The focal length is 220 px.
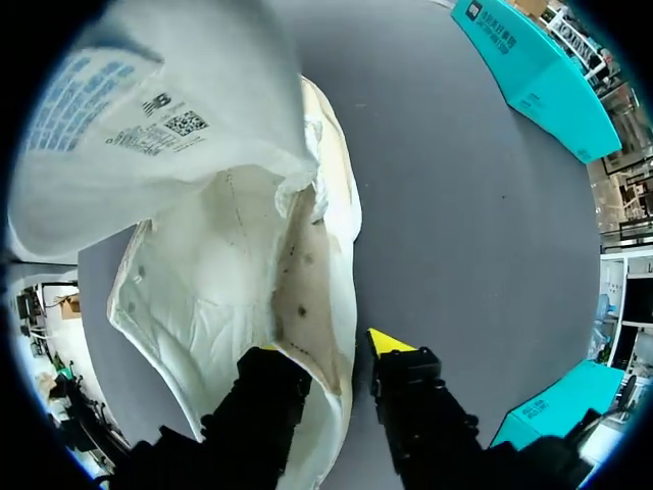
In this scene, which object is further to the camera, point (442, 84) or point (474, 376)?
point (442, 84)

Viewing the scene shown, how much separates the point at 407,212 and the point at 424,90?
153 millimetres

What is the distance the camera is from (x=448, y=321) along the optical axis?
0.159 m

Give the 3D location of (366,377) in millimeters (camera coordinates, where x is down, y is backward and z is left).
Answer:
(102, -152, -21)

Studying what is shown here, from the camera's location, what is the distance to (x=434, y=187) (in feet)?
0.543

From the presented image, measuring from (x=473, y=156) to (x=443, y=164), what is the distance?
4.5 cm

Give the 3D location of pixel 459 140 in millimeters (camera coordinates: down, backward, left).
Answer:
(-112, -171, -120)

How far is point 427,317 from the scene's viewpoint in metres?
0.158

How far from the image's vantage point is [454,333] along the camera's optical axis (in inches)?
6.24

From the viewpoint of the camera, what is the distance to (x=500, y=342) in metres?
0.160

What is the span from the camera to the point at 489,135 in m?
0.175

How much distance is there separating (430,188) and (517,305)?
0.157m

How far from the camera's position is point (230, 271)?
0.145 m

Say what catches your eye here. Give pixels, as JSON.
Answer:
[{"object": "tongue", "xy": [153, 121]}]

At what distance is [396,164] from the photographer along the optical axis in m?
0.165

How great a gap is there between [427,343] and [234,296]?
0.520 feet
